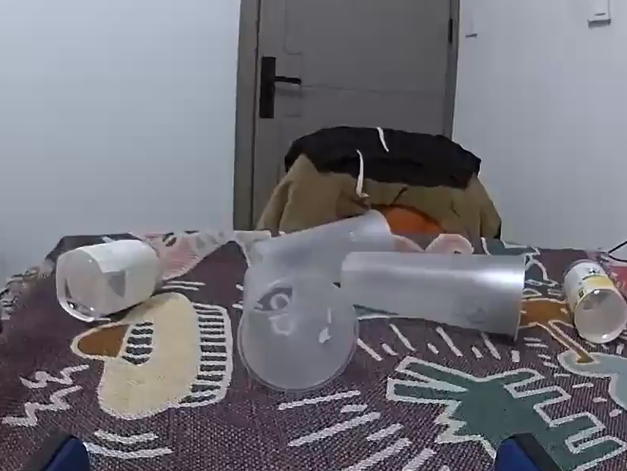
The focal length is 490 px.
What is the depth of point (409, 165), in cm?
120.4
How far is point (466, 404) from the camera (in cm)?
34.7
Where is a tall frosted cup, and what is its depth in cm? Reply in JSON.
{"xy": [435, 290], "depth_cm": 46.1}
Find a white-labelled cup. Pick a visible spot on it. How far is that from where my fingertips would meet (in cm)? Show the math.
Where the fingertips would meet: at (287, 420), depth ≈ 13.1 cm
White-labelled cup: at (107, 276), depth ≈ 42.2 cm
Forward = object depth - fingertip depth = 42.2 - 13.1 = 29.1 cm
Right of the fingertips ≈ -16.5 cm
Down from the fingertips ≈ -5.0 cm
Distance = √(forward² + right² + down²) = √(29.1² + (-16.5)² + (-5.0)²) = 33.8 cm
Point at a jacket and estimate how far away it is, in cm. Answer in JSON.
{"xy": [379, 188], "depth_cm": 121.1}
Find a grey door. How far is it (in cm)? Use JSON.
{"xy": [356, 21], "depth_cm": 165.9}
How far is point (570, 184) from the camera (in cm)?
122.0
